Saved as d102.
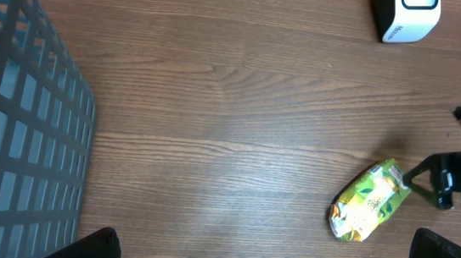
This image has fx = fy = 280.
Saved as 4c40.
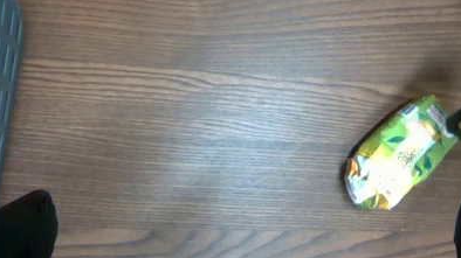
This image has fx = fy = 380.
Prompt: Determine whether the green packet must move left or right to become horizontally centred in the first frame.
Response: left

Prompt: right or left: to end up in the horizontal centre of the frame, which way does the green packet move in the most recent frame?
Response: left

